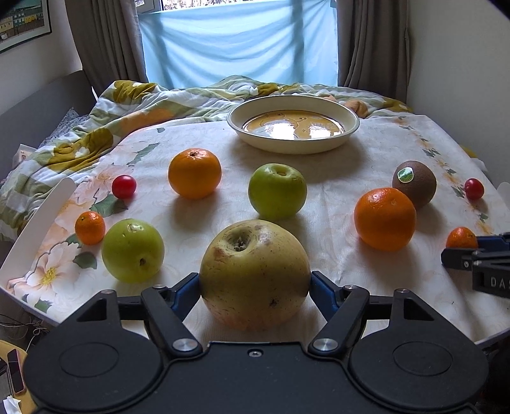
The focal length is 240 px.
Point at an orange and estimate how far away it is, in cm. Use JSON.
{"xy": [194, 174], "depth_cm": 21.7}
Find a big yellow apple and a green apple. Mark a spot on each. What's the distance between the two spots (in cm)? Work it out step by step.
Big yellow apple: pixel (254, 275), depth ≈ 11.3 cm
Green apple: pixel (133, 251), depth ≈ 15.2 cm
Gap in the image plane ≈ 8.6 cm
Depth gap = 15.2 - 11.3 = 3.9 cm
Total distance = sqrt(gap in the image plane^2 + depth gap^2) = sqrt(8.6^2 + 3.9^2) = 9.4 cm
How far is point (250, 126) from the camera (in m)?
0.346
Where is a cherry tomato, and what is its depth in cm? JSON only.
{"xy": [123, 186], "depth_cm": 24.6}
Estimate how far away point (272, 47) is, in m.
1.168
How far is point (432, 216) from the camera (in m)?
0.201
